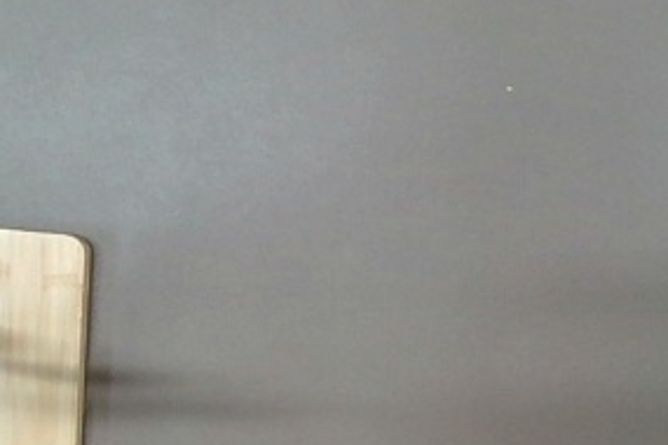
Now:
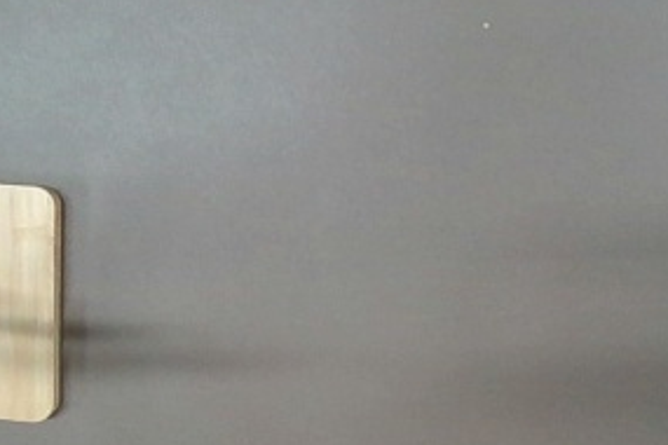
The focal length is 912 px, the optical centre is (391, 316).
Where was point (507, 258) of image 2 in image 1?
[525, 314]
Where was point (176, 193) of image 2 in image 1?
[203, 244]
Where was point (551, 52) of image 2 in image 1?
[571, 115]
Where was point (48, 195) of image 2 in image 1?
[78, 243]
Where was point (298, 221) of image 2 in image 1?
[322, 273]
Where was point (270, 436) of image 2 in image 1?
out of view
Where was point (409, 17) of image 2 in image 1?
[434, 79]
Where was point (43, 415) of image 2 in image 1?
out of view
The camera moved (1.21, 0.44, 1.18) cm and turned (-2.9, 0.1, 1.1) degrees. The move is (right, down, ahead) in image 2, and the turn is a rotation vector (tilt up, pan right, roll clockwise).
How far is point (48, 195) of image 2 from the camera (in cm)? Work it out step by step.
In image 1: (78, 243)
Lens distortion: small
With the camera's turn undone = (78, 243) rotated by (2.9, -0.1, -1.1) degrees = (73, 202)
Shift in x = 73 − 48 = 25 px
Pixels from centre = 73 − 391 = -318 px
Depth = (focal length × move right − pixels from centre × move ahead) / shift = (912 × 1.21 − (-318) × 1.18) / 25 = (1103.52 − (-375.24)) / 25 = 1478.76 / 25 = 59.2 cm
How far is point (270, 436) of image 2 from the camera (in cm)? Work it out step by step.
In image 1: out of view, so can't triangulate
Depth by eye ≈ 62.9 cm
